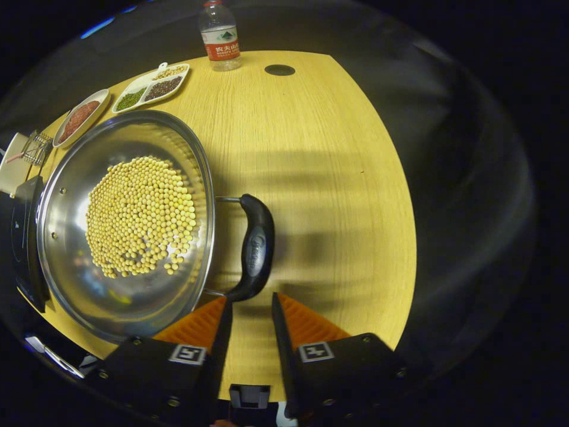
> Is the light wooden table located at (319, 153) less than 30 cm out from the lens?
Yes.
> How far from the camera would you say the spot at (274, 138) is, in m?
About 0.213 m.
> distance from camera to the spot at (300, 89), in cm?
About 24.5 cm.
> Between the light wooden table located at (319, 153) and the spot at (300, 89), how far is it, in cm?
About 15.0 cm.
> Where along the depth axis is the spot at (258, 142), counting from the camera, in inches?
About 8.3 in.
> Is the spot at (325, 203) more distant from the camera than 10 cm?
Yes.
